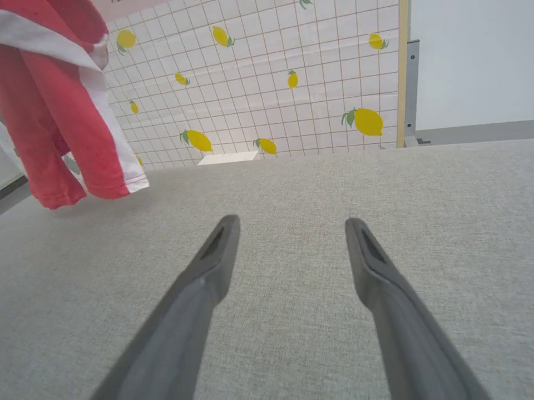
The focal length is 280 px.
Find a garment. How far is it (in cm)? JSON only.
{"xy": [44, 35], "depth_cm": 24.3}
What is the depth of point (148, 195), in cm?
37.8
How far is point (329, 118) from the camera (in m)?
0.84
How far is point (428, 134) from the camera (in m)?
0.97
